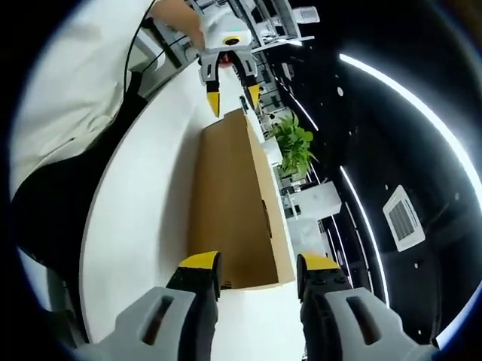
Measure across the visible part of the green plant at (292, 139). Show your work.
Physical size ≈ 37.0 cm
Opposite edges: (286, 116), (303, 176)
Size in pixels = √((303 - 286)² + (176 - 116)²) = 62 px
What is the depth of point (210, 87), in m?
0.234
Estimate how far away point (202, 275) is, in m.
0.074
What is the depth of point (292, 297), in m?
0.567
